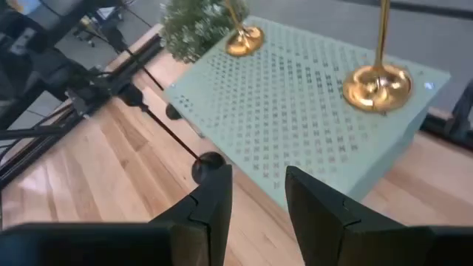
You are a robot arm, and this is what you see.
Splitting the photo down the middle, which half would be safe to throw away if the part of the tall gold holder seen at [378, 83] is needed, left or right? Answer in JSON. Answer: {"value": "left"}
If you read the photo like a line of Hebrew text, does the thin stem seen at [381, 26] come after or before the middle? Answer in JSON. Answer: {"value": "before"}
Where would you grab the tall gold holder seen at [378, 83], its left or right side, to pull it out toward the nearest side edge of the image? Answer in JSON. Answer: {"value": "right"}
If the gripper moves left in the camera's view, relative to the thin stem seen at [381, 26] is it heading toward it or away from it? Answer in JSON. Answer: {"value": "away from it"}
